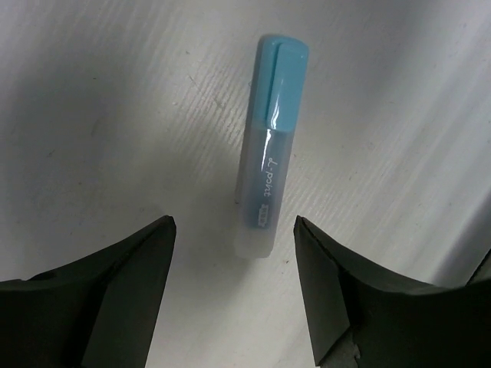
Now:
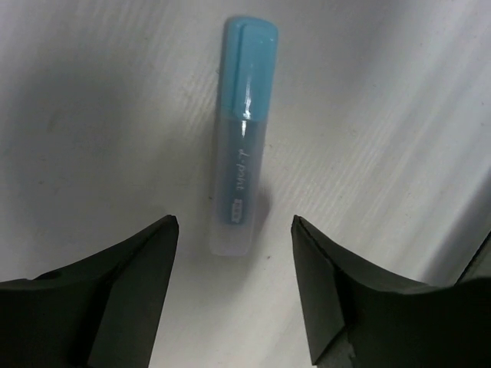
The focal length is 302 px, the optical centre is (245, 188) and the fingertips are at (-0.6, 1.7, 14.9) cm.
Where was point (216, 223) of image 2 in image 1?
[242, 227]
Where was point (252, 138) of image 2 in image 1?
[281, 147]
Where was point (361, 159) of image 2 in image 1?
[377, 171]
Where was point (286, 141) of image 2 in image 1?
[309, 151]
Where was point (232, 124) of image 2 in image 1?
[263, 134]
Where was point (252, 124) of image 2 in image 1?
[281, 134]
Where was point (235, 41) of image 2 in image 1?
[270, 57]
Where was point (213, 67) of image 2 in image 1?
[246, 80]
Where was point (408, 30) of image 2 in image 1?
[424, 52]
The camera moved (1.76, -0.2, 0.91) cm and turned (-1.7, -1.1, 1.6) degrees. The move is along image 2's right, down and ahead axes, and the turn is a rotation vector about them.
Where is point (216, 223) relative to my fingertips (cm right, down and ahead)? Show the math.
In image 1: (242, 227)
Lens distortion: small
Corrected for the turn = (242, 227) rotated by (1.7, 1.1, -1.6) degrees = (249, 218)
Shift in x = 249 − 216 = 33 px
Pixels from centre = 249 − 245 = 4 px
Depth = (focal length × move right − pixels from centre × move ahead) / shift = (302 × 1.76 − 4 × 0.91) / 33 = (531.52 − 3.64) / 33 = 527.88 / 33 = 16.0 cm
Right of the camera = (x − centre x) × depth / focal length = (216 − 245) × 16.0 / 302 = -1.5 cm
Down from the camera = (y − centre y) × depth / focal length = (223 − 188) × 16.0 / 302 = 1.9 cm
Offset = (right, down, depth) − fingertips = (-1.5, 1.9, 16.0) − (-0.6, 1.7, 14.9) = (-0.9, 0.2, 1.1) cm
Between the fingers? maybe
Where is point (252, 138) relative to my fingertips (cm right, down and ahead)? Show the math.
In image 1: (281, 147)
Lens distortion: small
Corrected for the turn = (281, 147) rotated by (1.7, 1.1, -1.6) degrees = (286, 137)
Shift in x = 286 − 252 = 34 px
Pixels from centre = 286 − 245 = 41 px
Depth = (focal length × move right − pixels from centre × move ahead) / shift = (302 × 1.76 − 41 × 0.91) / 34 = (531.52 − 37.31) / 34 = 494.21 / 34 = 14.5 cm
Right of the camera = (x − centre x) × depth / focal length = (252 − 245) × 14.5 / 302 = 0.3 cm
Down from the camera = (y − centre y) × depth / focal length = (138 − 188) × 14.5 / 302 = -2.4 cm
Offset = (right, down, depth) − fingertips = (0.3, -2.4, 14.5) − (-0.6, 1.7, 14.9) = (0.9, -4.1, -0.4) cm
Between the fingers? no
